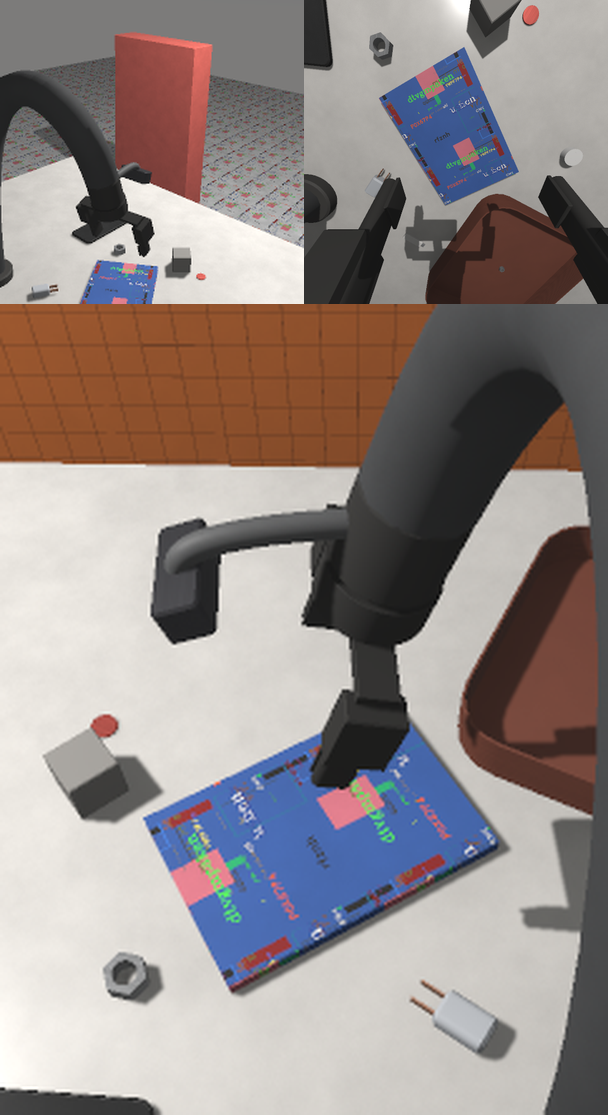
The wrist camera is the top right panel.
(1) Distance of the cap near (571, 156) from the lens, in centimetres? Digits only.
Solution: 25.4
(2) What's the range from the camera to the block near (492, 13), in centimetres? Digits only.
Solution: 17.5
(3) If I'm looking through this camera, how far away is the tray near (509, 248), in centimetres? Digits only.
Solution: 31.9
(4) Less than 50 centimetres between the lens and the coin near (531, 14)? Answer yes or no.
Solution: Yes.
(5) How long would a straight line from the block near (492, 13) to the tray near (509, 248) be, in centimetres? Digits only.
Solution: 38.7
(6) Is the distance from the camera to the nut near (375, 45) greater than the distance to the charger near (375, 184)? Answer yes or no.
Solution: No.
